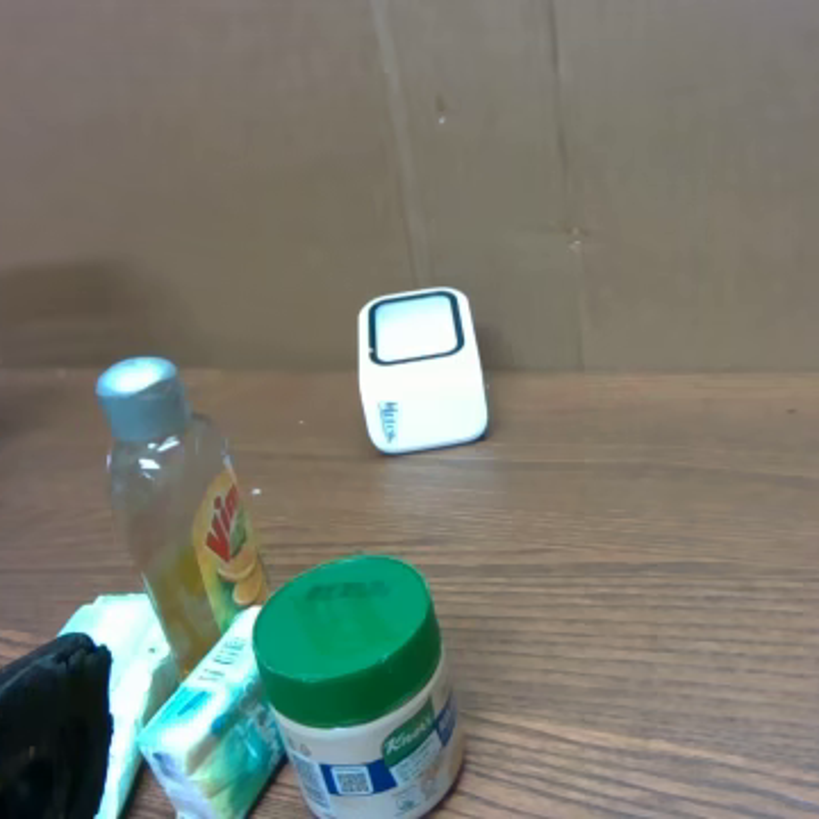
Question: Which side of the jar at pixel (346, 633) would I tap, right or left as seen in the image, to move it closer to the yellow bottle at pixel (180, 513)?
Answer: right

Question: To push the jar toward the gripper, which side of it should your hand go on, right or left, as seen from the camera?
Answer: left

